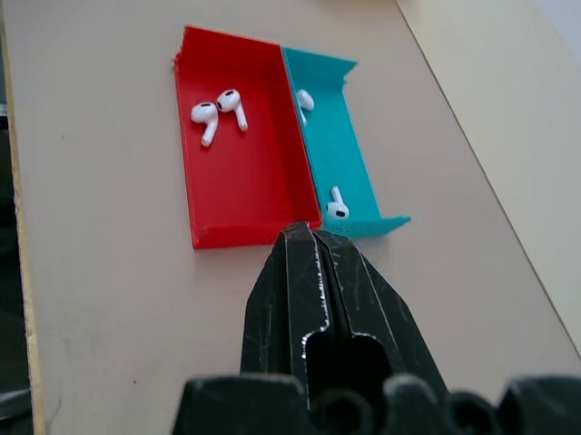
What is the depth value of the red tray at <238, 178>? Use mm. It's about 249 mm away.
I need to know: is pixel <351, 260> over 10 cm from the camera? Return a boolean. False
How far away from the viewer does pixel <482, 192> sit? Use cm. Depth: 36.3 cm.
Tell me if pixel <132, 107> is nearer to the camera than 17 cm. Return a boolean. False
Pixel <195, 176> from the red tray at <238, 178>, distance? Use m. About 0.030 m apart.
